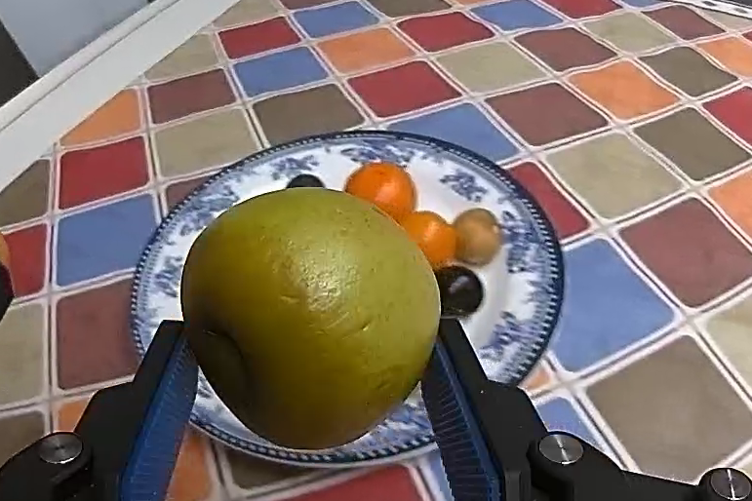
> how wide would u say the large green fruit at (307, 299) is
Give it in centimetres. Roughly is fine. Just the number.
4
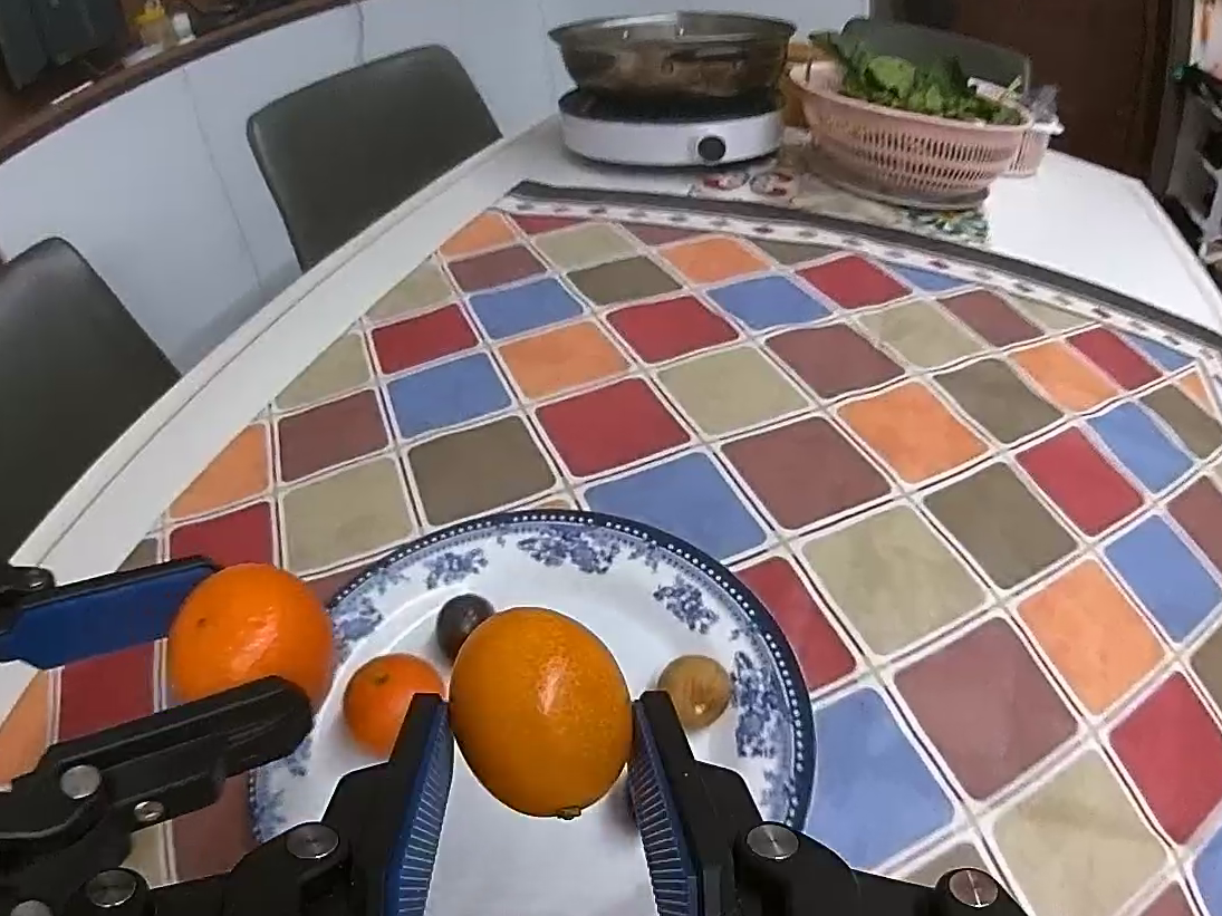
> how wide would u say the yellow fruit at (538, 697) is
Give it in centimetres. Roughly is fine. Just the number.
4
